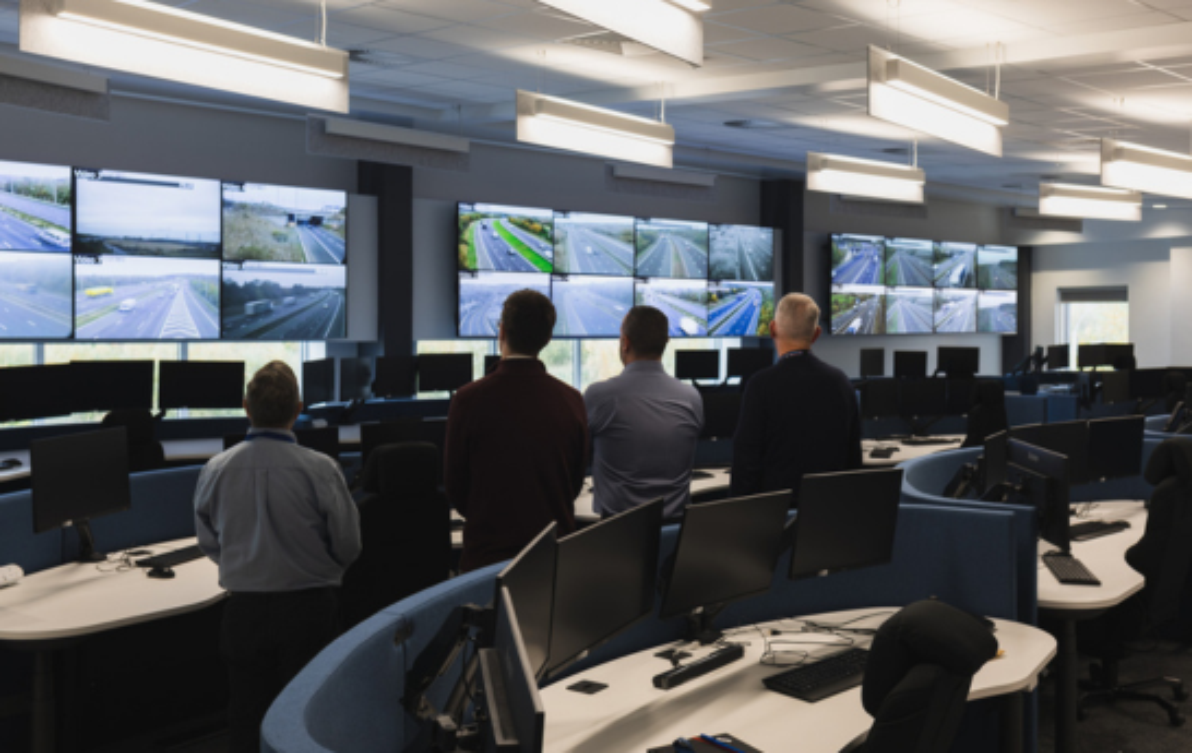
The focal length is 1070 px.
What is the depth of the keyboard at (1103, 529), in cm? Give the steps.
Edges: (1069, 536), (1129, 522)
True size ≈ 24.3 cm
Size in pixels = √((1129 − 1069)² + (536 − 522)²) = 62 px
Depth = focal length × true size / size in pixels = 1070 × 24.3 / 62 = 419.4 cm
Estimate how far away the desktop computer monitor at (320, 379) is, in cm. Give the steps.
Edges: (318, 359), (318, 403)
True size ≈ 30.7 cm
Size in pixels = 403 − 359 = 44 px
Depth = focal length × true size / size in pixels = 1070 × 30.7 / 44 = 746.6 cm
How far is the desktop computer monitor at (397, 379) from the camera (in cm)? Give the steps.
Edges: (372, 383), (416, 383)
True size ≈ 31.7 cm
Size in pixels = 416 − 372 = 44 px
Depth = focal length × true size / size in pixels = 1070 × 31.7 / 44 = 770.9 cm
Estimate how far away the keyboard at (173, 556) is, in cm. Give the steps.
Edges: (139, 567), (201, 551)
True size ≈ 22.2 cm
Size in pixels = √((201 − 139)² + (567 − 551)²) = 64 px
Depth = focal length × true size / size in pixels = 1070 × 22.2 / 64 = 371.2 cm
